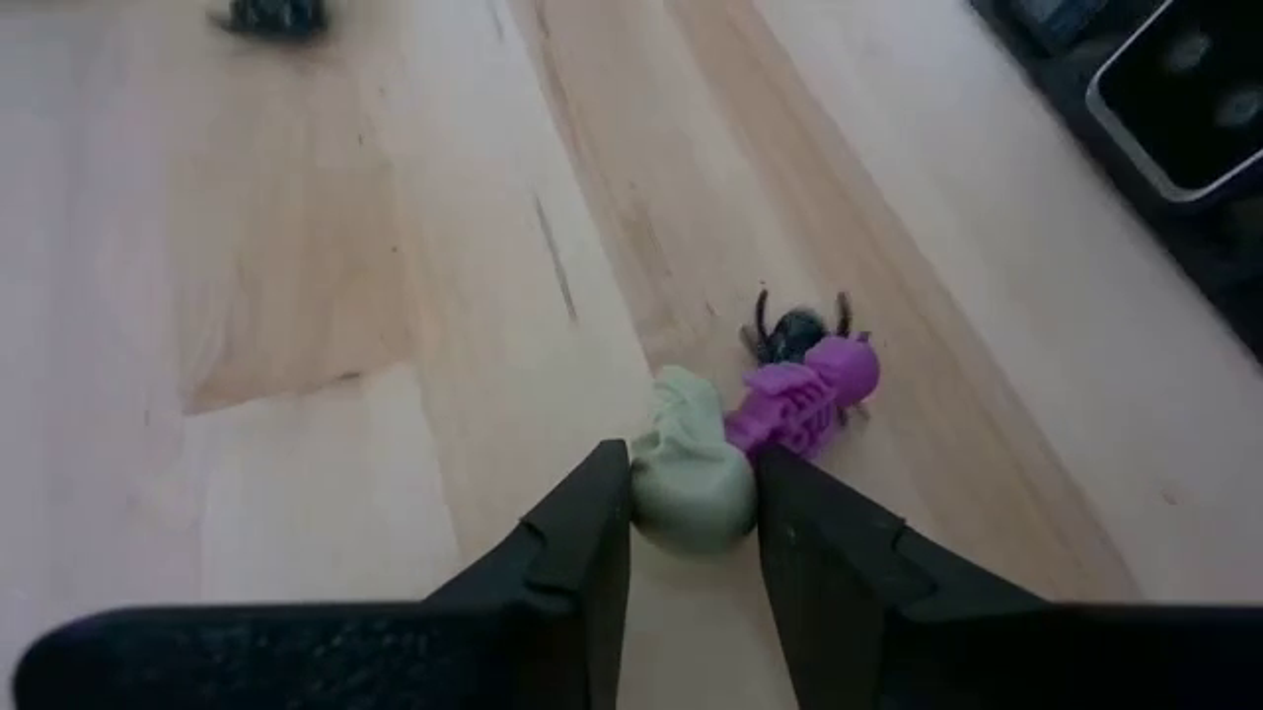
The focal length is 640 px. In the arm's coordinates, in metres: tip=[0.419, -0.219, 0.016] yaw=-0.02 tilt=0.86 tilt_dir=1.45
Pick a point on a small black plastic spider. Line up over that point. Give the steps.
Small black plastic spider: at (778, 346)
Going straight down, the gripper lands at: (696, 472)
Gap right in the picture ~ 0.020 m
Gap up in the picture ~ 0.031 m
Picture right, in the arm's axes = (cos(yaw), sin(yaw)) = (cos(-0.02), sin(-0.02)) = (1.000, -0.020)
Picture up, in the arm's axes = (-sin(yaw), cos(yaw)) = (0.020, 1.000)
Move = gap right * picture right + gap up * picture up = 0.020 * (1.000, -0.020) + 0.031 * (0.020, 1.000) = (0.021, 0.031) m
Goal = tip + move = (0.419, -0.219) + (0.021, 0.031) = (0.440, -0.188) m
Length of the move = sqrt(0.021**2 + 0.031**2) = 0.037 m
Lined up to begin with (within 0.02 m)? 0.037 >= 0.02, so no
